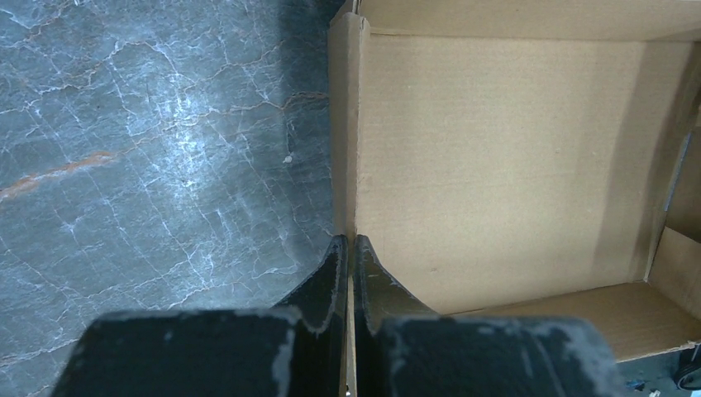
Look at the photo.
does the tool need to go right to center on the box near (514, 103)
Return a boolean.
True
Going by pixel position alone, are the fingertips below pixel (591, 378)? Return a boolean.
False
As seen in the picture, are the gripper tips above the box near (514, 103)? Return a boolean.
False
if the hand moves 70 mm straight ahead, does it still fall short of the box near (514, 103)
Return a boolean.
True
